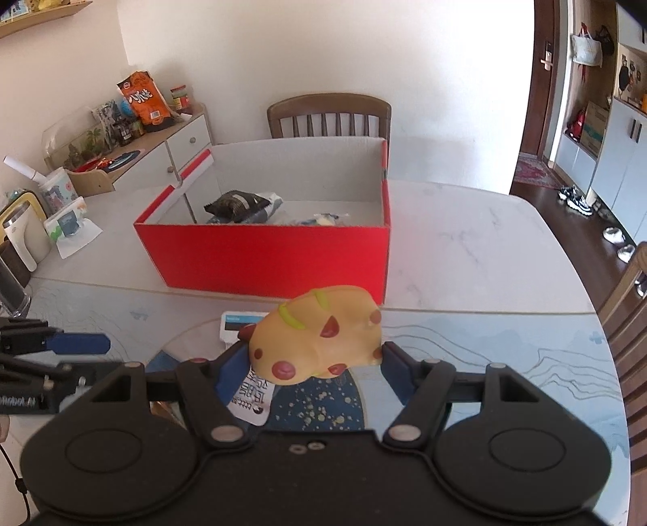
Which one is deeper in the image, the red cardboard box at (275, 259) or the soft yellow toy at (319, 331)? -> The red cardboard box
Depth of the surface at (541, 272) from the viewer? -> About 331 mm
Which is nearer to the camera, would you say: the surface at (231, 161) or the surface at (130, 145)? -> The surface at (231, 161)
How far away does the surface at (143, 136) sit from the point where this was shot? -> About 937 mm
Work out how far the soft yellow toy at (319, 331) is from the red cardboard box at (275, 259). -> About 178 mm
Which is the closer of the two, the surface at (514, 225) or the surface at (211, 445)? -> The surface at (211, 445)
